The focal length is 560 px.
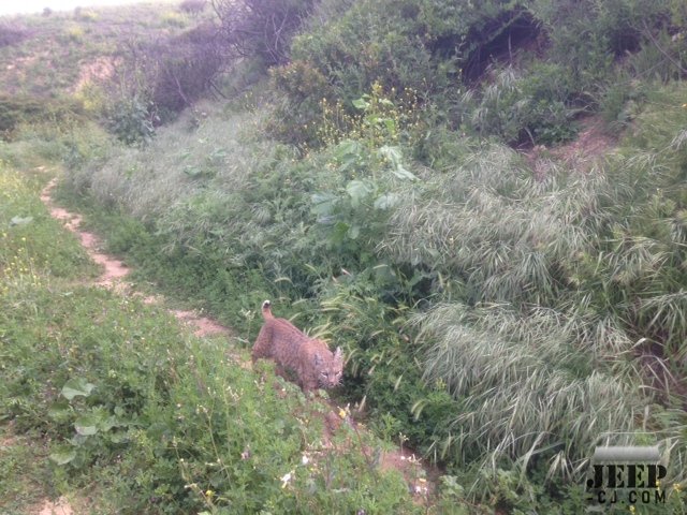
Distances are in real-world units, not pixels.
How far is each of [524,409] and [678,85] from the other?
456 cm

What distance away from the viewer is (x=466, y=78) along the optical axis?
31.7ft

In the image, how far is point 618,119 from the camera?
693cm

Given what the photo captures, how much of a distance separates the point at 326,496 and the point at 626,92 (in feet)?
21.1

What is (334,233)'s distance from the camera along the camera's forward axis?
598 cm

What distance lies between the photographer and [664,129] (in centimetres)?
553

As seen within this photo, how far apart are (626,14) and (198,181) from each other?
6.75 metres

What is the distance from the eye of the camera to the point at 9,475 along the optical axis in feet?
11.3

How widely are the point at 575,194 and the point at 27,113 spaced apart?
20.1 m

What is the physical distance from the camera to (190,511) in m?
3.20

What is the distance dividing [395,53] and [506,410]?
7.15 m

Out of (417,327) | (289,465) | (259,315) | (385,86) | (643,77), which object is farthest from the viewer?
(385,86)

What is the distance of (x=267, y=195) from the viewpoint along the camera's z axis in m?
7.82

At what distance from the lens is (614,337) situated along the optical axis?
411cm

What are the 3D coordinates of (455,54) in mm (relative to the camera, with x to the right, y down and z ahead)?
(1912, -3467, 9523)

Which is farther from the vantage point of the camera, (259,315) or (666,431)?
(259,315)

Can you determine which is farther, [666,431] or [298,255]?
[298,255]

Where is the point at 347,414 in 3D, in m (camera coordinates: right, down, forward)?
(0.02, 0.99, 3.53)

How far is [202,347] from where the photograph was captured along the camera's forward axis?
168 inches

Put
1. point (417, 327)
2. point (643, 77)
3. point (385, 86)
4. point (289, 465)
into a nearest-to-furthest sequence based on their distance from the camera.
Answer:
point (289, 465) → point (417, 327) → point (643, 77) → point (385, 86)

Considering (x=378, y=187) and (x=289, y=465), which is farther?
(x=378, y=187)

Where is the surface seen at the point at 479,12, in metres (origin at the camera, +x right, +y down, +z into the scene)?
(2.26, -4.08, 9.29)

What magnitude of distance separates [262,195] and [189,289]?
1752 mm
